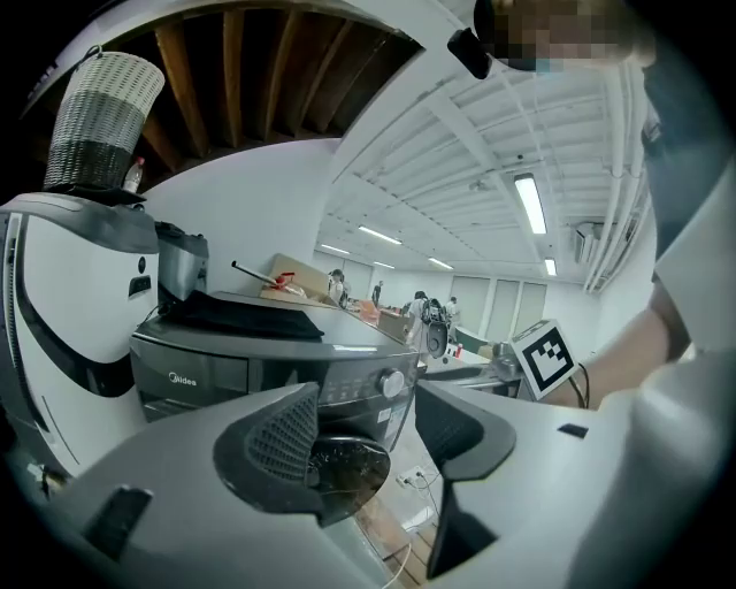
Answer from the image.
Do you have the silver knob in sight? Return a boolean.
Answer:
True
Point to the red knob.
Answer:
I don't see a red knob.
